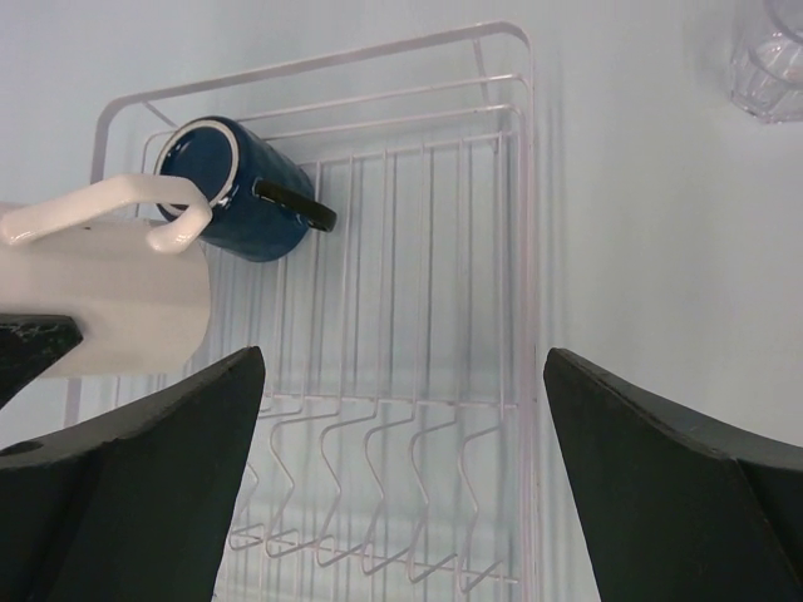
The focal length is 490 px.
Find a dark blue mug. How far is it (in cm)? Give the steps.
Position in the image: (260, 195)
Opposite edges: (192, 122), (288, 252)
Span in pixels = √((288 - 192)² + (252 - 122)²) = 162 px
Real span ≈ 11.4 cm
Distance from the camera = focal length · real span / span in pixels = 490 · 11.4 / 162 = 34.5 cm
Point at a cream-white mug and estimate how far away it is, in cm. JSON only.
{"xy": [129, 279], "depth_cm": 22.1}
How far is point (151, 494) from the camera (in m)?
0.087
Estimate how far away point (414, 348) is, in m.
0.368
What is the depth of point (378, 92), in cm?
40.7
